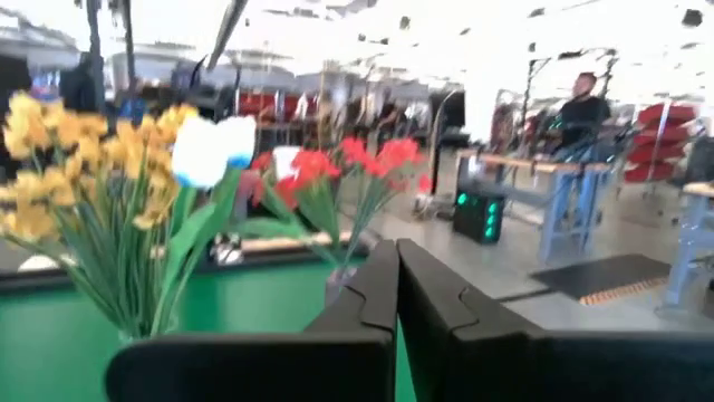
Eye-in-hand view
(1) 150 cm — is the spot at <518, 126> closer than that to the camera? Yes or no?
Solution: No.
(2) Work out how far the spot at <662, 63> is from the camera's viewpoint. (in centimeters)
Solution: 372.3 cm.
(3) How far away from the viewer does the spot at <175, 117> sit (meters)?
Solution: 0.309 m.
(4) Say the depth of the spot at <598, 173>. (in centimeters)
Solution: 350.0 cm.
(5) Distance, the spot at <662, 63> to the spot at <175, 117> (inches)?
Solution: 195.7 in.
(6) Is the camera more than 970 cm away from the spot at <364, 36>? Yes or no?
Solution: No.
